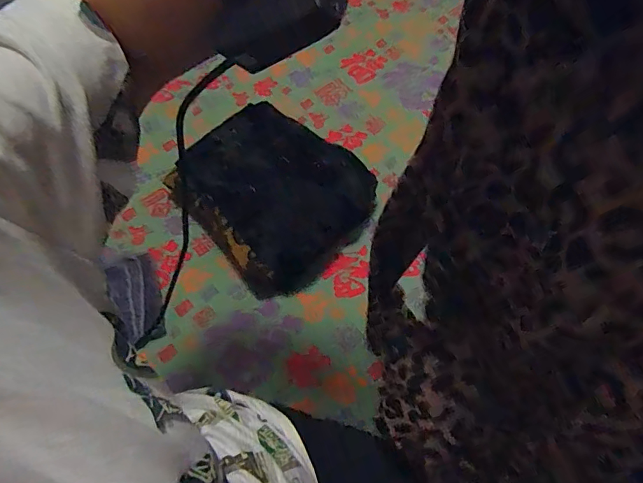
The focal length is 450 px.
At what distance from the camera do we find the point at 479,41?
246mm

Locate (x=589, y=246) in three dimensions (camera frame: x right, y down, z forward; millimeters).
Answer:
(135, 3, 225)

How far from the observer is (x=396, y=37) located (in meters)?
1.068

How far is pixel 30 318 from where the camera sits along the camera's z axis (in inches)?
9.14

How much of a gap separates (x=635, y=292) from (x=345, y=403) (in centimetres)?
49.2

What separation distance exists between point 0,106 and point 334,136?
2.475 ft

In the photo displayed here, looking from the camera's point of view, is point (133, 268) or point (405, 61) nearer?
point (133, 268)

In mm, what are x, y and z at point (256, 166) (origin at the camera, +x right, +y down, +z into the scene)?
(-112, -129, 772)

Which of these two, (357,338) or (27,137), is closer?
(27,137)

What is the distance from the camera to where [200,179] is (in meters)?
0.761

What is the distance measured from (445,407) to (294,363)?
0.979 feet

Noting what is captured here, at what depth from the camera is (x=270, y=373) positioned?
668mm

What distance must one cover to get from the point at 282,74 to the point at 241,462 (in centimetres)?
79.9

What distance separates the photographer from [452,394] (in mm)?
423

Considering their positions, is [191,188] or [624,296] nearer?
[624,296]

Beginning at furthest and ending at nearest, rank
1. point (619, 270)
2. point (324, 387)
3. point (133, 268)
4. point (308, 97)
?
point (308, 97) > point (133, 268) > point (324, 387) > point (619, 270)

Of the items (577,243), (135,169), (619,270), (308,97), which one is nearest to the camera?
(619,270)

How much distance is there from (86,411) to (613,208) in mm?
265

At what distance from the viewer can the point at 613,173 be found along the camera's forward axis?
0.633ft

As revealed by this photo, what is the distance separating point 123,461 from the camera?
0.224 metres

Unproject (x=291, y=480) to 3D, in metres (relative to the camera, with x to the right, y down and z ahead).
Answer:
(-0.029, 0.235, 0.440)

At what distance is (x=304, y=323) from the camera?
711 mm

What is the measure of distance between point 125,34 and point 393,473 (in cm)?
59.3
